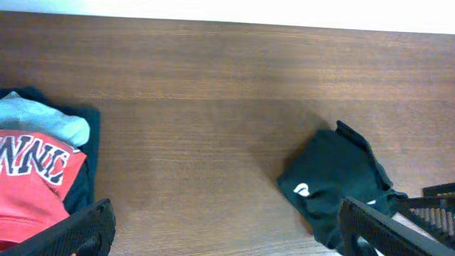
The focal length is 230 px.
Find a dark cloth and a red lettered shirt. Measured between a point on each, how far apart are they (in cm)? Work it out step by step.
Dark cloth: at (335, 166), depth ≈ 34.3 cm
Red lettered shirt: at (41, 162), depth ≈ 24.4 cm
Difference in the image plane ≈ 36.0 cm
Depth difference = 34.3 − 24.4 = 9.9 cm
Straight-line distance = √(difference in the image plane² + depth difference²) = √(36.0² + 9.9²) = 37.3 cm
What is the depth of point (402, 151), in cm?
42.1
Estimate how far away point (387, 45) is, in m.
0.46
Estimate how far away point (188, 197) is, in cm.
35.6
